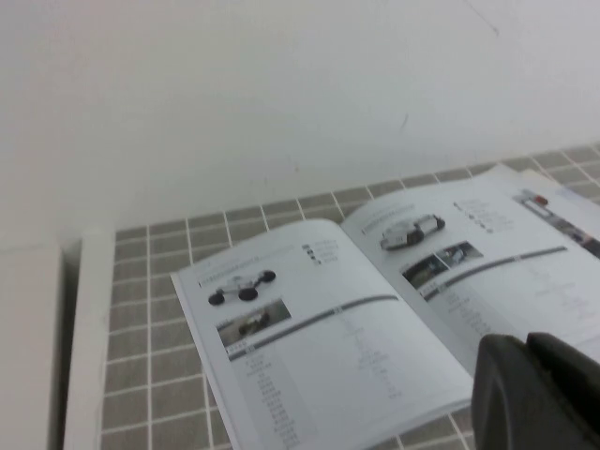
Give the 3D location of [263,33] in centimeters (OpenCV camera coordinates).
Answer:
(-3.5, -21.2, 60.7)

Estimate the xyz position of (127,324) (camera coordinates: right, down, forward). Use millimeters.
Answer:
(-174, 95, 583)

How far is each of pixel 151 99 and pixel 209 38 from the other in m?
0.092

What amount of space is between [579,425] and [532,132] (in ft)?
2.620

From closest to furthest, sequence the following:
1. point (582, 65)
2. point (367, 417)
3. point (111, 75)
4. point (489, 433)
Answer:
1. point (489, 433)
2. point (367, 417)
3. point (111, 75)
4. point (582, 65)

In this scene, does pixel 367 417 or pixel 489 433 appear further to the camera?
pixel 367 417

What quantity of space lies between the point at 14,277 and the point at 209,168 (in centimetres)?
25.7

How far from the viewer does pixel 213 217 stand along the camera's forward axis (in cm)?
73.5

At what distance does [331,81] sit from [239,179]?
0.547 feet

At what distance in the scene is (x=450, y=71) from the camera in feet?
2.304

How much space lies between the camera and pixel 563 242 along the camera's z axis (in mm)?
640

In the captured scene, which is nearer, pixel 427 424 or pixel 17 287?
pixel 427 424

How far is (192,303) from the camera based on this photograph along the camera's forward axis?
23.75 inches

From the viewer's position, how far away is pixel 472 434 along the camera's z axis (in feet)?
1.514

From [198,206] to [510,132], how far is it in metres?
0.441

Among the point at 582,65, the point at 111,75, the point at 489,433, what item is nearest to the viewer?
the point at 489,433

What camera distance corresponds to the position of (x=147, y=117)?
24.89 inches

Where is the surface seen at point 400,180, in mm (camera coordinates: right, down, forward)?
(145, -72, 785)

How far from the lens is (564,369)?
93 millimetres

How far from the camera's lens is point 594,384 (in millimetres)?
88

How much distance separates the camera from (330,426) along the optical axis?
0.461m

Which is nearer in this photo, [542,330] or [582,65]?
[542,330]

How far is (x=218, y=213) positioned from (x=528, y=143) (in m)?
0.450
